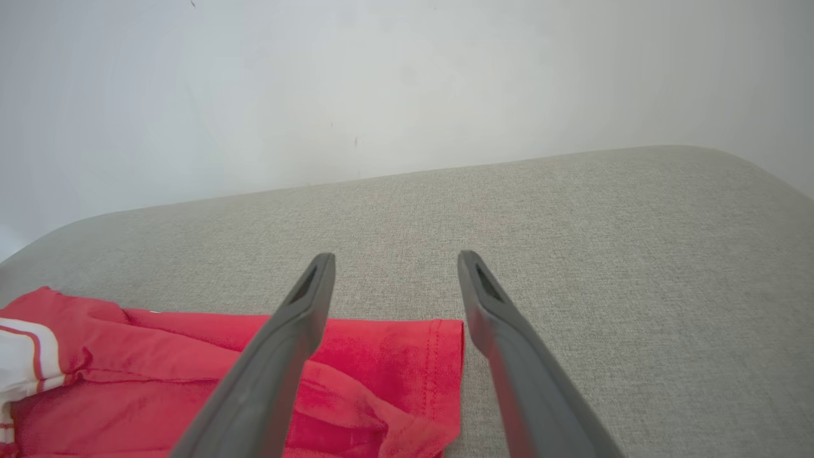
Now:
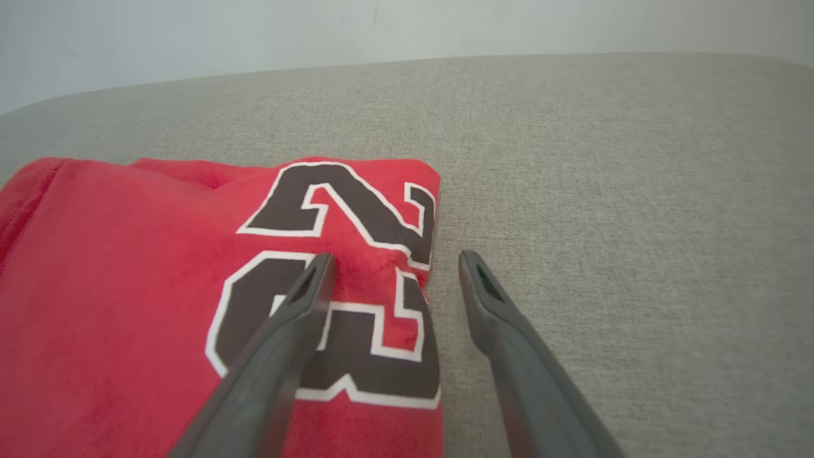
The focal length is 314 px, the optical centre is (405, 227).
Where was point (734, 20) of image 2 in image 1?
[656, 112]
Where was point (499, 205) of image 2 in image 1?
[415, 314]
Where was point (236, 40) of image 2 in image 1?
[244, 164]
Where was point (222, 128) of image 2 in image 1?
[218, 253]
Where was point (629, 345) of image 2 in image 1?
[497, 434]
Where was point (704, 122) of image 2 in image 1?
[597, 224]
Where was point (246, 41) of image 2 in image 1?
[252, 164]
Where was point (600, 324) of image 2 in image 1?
[475, 417]
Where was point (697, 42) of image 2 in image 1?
[628, 133]
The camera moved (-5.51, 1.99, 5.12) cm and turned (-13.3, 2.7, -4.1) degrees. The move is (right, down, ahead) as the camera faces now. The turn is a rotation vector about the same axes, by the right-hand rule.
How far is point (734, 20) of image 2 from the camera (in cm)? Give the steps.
In image 1: (656, 112)
Lens distortion: too large to triangulate
Depth ≈ 36.9 cm
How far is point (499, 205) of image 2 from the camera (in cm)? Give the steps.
In image 1: (415, 314)
Lens distortion: small
Corrected for the turn = (415, 314) rotated by (13.3, -2.7, 4.1) degrees = (397, 239)
Parallax in x = 397 - 499 = -102 px
Pixels from centre = 397 - 405 = -8 px
Depth = (focal length * move right - pixels from centre * move ahead) / parallax = (314 * (-5.51) - (-8) * 5.12) / (-102) = (-1730.14 - (-40.96)) / (-102) = -1689.18 / (-102) = 16.6 cm
